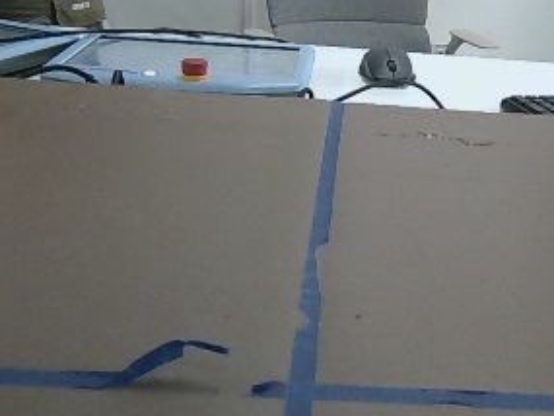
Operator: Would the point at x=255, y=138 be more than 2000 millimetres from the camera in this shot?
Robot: no
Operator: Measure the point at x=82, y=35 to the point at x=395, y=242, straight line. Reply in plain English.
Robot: distance from the point at x=82, y=35 to the point at x=395, y=242 is roughly 830 millimetres
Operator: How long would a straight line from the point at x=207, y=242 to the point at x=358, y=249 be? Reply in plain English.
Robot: The point at x=207, y=242 and the point at x=358, y=249 sit about 75 millimetres from each other.
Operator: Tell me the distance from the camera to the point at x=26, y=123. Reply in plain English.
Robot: The point at x=26, y=123 appears at a camera distance of 619 millimetres.
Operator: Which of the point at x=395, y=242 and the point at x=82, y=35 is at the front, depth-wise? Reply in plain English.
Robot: When the point at x=395, y=242 and the point at x=82, y=35 are compared by distance to the camera, the closer is the point at x=395, y=242.
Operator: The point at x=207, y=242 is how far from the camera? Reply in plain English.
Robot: Looking through the camera, the point at x=207, y=242 is about 456 millimetres away.
